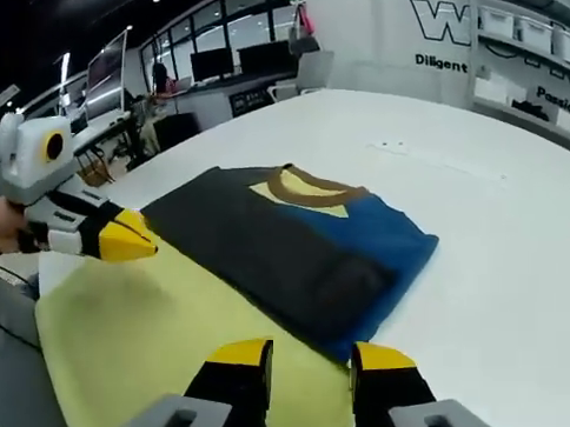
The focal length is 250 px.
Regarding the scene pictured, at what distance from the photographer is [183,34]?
12.750 ft

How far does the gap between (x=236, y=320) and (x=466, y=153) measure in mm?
477

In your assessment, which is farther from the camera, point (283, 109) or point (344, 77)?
point (344, 77)

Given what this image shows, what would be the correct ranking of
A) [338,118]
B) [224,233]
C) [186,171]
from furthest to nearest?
[338,118] > [186,171] > [224,233]

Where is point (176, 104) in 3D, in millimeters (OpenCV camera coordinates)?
(-1197, -1196, 2336)

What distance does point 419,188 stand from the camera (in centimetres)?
29.1

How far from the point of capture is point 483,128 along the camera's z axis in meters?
0.510

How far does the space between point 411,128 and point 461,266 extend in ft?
1.356

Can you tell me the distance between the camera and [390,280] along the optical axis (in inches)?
6.98

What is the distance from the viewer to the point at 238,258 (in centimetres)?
22.6

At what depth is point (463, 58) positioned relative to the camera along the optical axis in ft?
5.022

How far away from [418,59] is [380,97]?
172.4cm

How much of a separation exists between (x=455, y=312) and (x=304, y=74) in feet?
7.756

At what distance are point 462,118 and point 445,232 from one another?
2.032ft

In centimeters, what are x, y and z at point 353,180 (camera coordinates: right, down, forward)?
(9.1, -4.5, 32.2)

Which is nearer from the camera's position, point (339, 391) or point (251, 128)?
point (339, 391)

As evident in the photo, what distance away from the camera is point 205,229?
10.52 inches

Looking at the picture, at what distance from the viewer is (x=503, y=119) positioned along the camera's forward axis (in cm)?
138.1

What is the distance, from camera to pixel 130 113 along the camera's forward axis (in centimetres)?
53.4

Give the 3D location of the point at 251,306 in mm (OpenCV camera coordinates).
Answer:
(-28, 73, 187)

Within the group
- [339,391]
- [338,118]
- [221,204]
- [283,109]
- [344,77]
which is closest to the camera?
[339,391]

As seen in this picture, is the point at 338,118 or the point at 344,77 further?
the point at 344,77

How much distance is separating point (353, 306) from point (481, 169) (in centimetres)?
35.1
